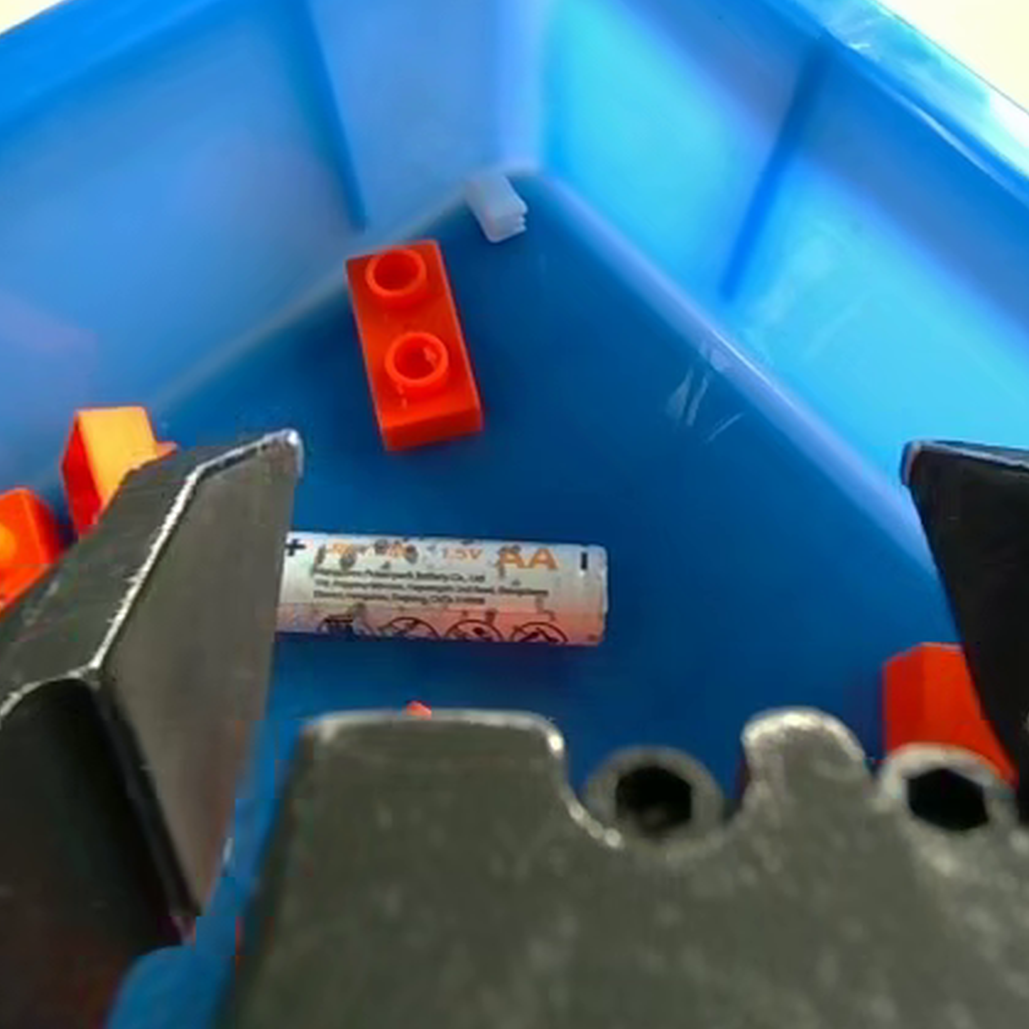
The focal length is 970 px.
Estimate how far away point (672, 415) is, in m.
0.153
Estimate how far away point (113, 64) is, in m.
0.106
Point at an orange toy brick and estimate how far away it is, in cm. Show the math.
Location: (405, 309)
Edge pixels: (388, 251), (435, 439)
Size in pixels = sqrt((435 - 388)^2 + (439 - 251)^2) = 194 px
True size ≈ 3.1 cm
Distance from the camera = focal length * true size / size in pixels = 970 * 3.1 / 194 = 15.5 cm
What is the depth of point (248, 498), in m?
0.084
